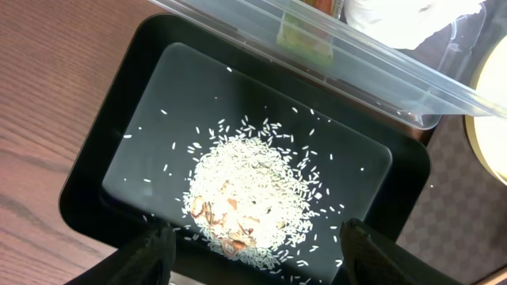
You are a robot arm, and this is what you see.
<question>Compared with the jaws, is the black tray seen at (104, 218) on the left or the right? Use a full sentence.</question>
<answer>Measured against the claw, the black tray seen at (104, 218) lies left.</answer>
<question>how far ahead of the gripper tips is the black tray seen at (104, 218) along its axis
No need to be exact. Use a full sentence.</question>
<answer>Looking down the gripper's axis, the fingertips are behind the black tray seen at (104, 218) by 4 inches.</answer>
